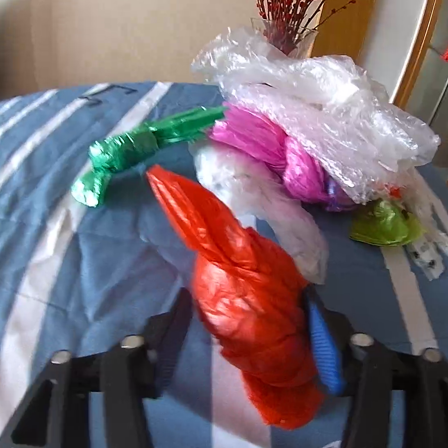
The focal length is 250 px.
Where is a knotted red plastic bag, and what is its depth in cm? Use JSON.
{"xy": [245, 292], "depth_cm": 9.8}
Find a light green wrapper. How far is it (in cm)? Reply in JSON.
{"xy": [384, 223], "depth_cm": 18.4}
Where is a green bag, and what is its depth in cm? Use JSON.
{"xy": [126, 153], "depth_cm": 16.5}
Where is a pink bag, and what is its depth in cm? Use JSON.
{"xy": [269, 149], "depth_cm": 18.1}
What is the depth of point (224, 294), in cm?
9.9
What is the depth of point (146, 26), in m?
0.548
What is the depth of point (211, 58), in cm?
15.4
